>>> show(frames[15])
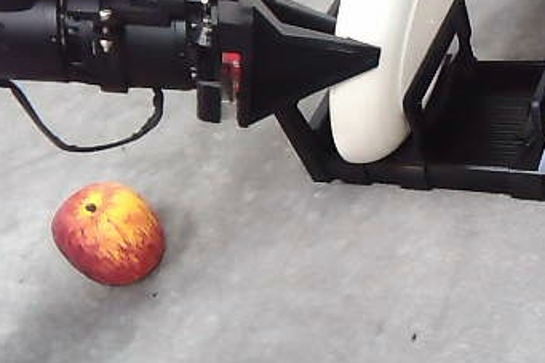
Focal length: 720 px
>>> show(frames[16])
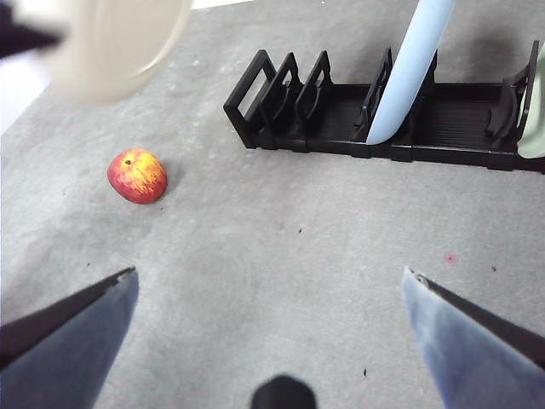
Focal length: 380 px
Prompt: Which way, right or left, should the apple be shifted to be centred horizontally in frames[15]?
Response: Right.

